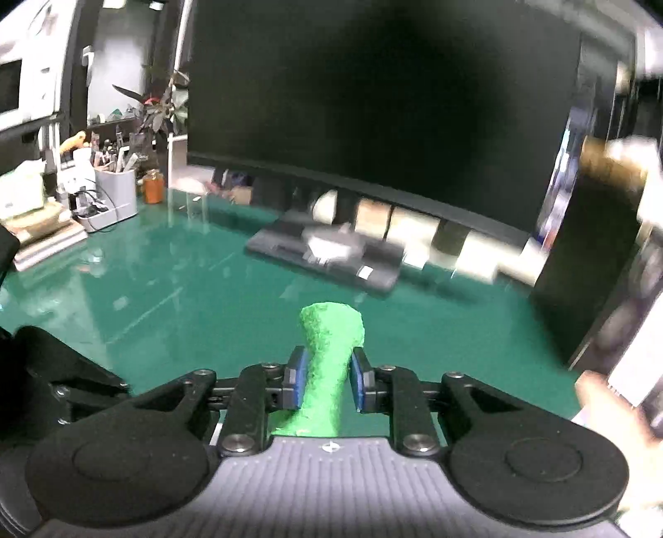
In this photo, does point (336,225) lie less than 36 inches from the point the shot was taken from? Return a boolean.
True
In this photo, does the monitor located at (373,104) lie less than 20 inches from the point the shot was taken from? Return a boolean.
True
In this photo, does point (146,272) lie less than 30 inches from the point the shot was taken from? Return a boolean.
True
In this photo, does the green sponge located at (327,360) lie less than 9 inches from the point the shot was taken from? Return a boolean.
True
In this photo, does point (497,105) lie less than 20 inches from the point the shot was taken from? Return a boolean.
True
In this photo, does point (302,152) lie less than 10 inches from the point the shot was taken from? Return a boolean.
False
